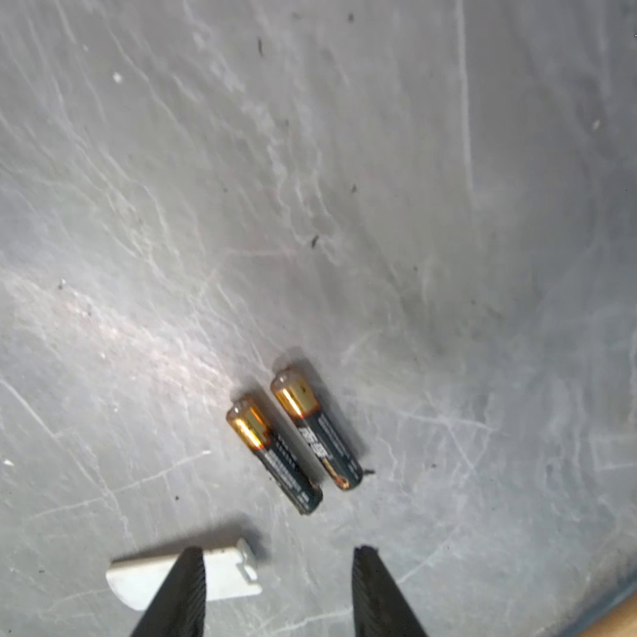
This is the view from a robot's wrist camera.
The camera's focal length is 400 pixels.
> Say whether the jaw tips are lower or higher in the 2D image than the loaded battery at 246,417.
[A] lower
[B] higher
A
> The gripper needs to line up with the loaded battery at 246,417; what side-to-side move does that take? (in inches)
0.4 in to the left
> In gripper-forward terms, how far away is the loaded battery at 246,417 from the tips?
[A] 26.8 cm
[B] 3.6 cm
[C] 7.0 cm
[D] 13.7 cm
B
